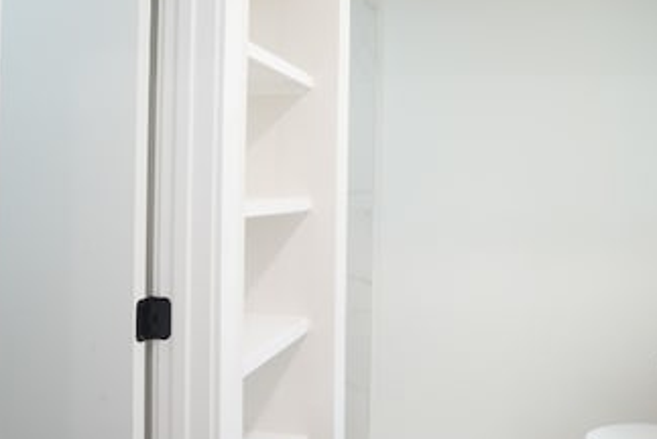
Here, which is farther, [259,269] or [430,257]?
[430,257]

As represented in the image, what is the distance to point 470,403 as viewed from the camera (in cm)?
297

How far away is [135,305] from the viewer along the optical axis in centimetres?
140

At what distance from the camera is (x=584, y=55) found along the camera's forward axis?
2775 mm

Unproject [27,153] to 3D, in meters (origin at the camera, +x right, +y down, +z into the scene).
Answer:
(-0.64, -0.14, 1.44)

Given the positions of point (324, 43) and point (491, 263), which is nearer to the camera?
point (324, 43)

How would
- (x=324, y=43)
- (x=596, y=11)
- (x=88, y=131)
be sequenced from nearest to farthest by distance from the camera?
(x=88, y=131) < (x=324, y=43) < (x=596, y=11)

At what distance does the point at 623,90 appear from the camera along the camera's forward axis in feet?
8.99

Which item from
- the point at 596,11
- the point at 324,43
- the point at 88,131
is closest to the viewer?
the point at 88,131

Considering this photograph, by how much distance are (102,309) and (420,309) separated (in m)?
1.86

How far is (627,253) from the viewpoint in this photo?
9.06 feet

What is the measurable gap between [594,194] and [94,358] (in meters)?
2.19

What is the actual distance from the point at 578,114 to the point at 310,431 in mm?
1754

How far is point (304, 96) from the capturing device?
2097 mm

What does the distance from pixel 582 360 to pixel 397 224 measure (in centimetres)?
101

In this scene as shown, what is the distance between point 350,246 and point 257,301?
3.11ft

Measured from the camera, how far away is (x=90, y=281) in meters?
1.40

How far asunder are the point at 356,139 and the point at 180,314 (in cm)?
171

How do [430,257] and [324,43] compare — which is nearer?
[324,43]

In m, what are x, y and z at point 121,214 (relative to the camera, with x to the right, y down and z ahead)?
(-0.42, -0.01, 1.38)

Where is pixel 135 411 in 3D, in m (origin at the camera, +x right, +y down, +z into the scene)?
(-0.39, 0.39, 1.40)

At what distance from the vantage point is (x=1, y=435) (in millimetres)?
1481

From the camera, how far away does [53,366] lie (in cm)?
143
